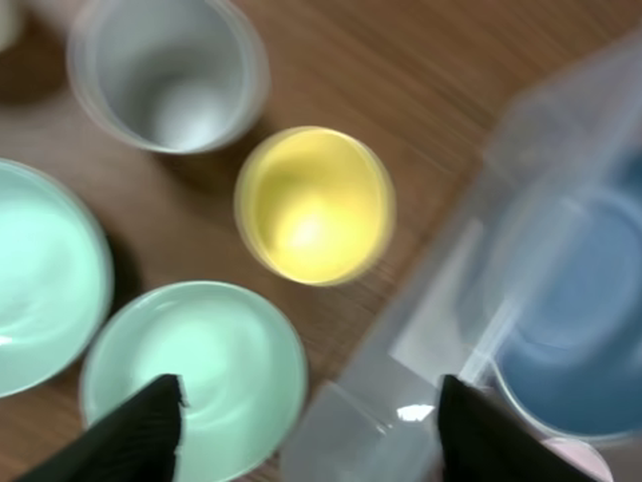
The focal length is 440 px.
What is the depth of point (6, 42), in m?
0.248
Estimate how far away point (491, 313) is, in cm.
34.1
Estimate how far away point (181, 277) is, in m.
0.281
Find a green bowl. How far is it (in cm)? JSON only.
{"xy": [202, 332], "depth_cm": 28.5}
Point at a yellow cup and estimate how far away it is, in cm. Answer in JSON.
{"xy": [316, 193], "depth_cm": 28.8}
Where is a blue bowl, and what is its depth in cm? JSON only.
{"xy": [619, 348], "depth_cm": 34.8}
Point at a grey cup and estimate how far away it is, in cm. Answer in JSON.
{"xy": [167, 58], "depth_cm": 25.9}
